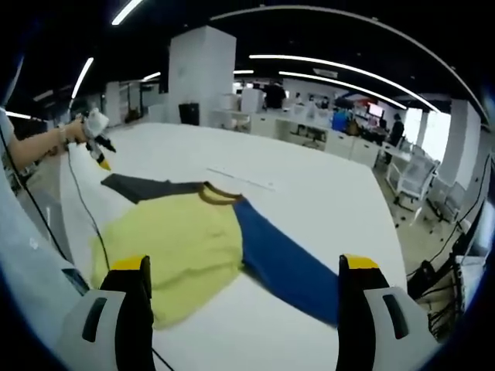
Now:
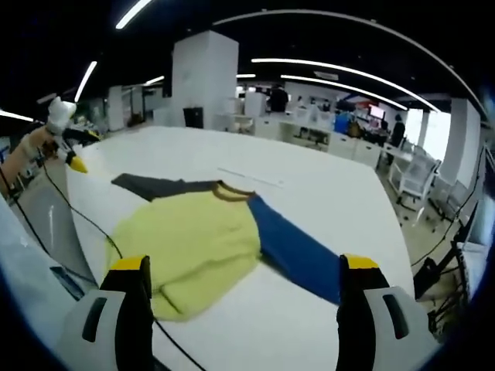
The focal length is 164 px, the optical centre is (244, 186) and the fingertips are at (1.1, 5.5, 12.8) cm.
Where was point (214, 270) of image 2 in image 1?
[193, 280]
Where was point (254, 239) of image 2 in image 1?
[236, 246]
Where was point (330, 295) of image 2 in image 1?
[312, 309]
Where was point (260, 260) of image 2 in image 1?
[241, 270]
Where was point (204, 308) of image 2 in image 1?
[182, 318]
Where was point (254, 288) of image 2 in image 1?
[234, 300]
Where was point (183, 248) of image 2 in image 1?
[164, 255]
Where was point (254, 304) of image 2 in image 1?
[232, 316]
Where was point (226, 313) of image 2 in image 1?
[204, 323]
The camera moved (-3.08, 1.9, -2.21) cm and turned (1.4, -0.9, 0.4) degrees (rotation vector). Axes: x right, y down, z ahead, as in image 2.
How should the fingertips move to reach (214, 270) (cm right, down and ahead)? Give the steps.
Match in image 1: (193, 280)
Lens distortion: too large to triangulate
Estimated depth ≈ 27.0 cm
Right of the camera ≈ -5.5 cm
Down from the camera ≈ 15.5 cm
Offset = (right, down, depth) - fingertips = (-5.5, 15.5, 27.0) - (1.1, 5.5, 12.8) = (-6.6, 10.0, 14.2) cm
Between the fingers? no
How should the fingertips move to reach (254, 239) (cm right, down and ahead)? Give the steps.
Match in image 1: (236, 246)
Lens distortion: small
With the camera's turn undone = (236, 246) rotated by (-1.4, 0.9, -0.4) degrees = (239, 251)
Shift in x = 239 - 254 = -15 px
Pixels from centre = 239 - 244 = -5 px
Depth = (focal length × move right - pixels from centre × move ahead) / shift = (164 × (-3.08) - (-5) × (-2.21)) / (-15) = (-505.12 - 11.05) / (-15) = -516.17 / (-15) = 34.4 cm
Right of the camera ≈ 2.1 cm
Down from the camera ≈ 11.5 cm
Offset = (right, down, depth) - fingertips = (2.1, 11.5, 34.4) - (1.1, 5.5, 12.8) = (1.0, 6.0, 21.6) cm
Between the fingers? no
